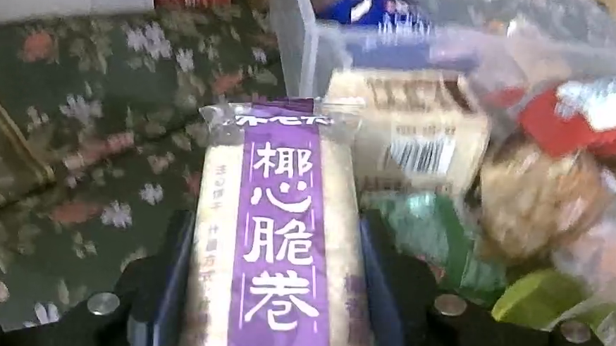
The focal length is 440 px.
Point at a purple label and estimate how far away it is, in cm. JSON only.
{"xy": [280, 304], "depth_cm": 9.0}
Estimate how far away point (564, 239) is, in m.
0.141
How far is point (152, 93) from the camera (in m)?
0.252
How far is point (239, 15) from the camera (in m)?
0.320
